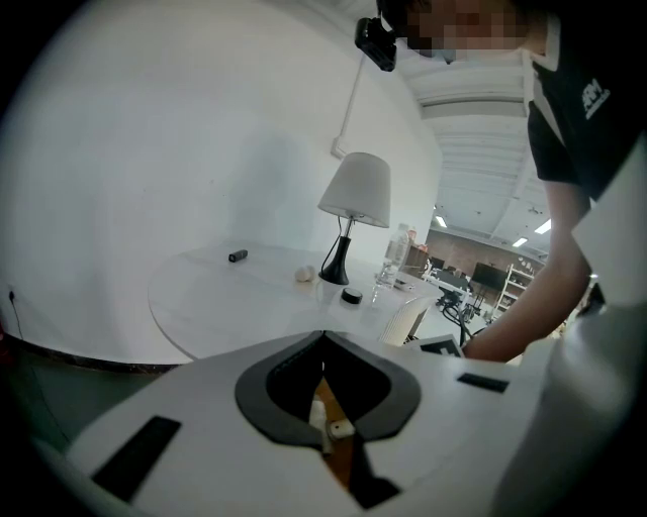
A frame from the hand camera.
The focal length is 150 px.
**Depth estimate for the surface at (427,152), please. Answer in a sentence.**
Measured from the camera, the surface at (427,152) is 1.379 meters away.

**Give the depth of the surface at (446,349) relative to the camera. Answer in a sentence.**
The surface at (446,349) lies at roughly 0.123 meters from the camera.

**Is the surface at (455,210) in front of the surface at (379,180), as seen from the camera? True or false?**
False

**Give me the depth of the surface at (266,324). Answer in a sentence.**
The depth at the surface at (266,324) is 0.202 meters.

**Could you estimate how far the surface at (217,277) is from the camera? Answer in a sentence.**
Along the camera's viewing axis, the surface at (217,277) is 0.287 meters out.

